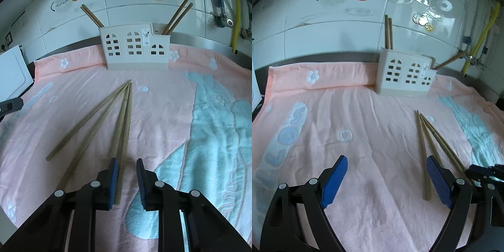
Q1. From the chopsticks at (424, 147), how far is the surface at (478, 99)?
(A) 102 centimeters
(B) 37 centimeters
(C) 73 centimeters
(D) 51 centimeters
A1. D

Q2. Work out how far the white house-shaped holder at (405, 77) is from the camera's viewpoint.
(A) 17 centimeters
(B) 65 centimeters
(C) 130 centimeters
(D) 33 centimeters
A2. D

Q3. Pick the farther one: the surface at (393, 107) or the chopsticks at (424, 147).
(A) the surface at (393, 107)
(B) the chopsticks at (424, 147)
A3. A

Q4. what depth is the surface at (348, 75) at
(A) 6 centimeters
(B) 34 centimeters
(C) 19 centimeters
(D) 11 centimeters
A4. B

